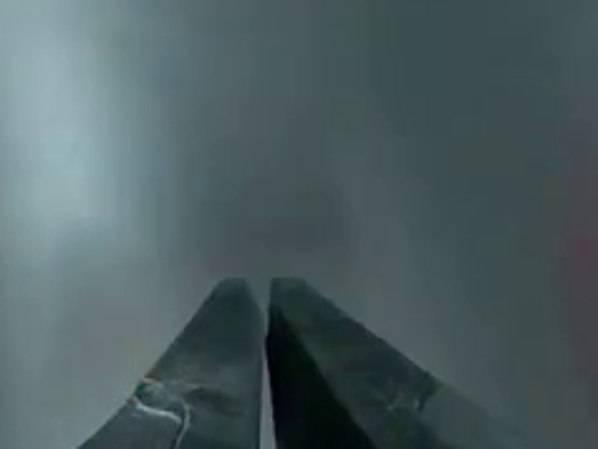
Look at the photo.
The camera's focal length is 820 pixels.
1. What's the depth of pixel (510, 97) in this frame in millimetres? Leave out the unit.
286
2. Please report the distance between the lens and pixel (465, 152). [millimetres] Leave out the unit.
285
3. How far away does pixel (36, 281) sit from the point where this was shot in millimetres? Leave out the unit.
271
